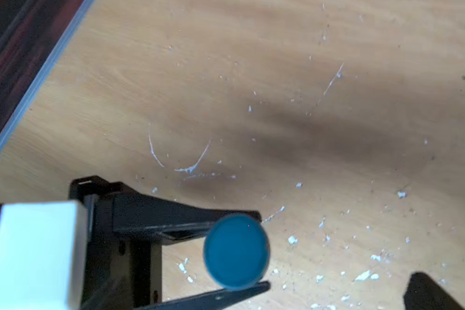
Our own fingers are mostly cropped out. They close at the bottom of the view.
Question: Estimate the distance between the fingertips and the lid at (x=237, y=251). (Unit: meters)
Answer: 0.059

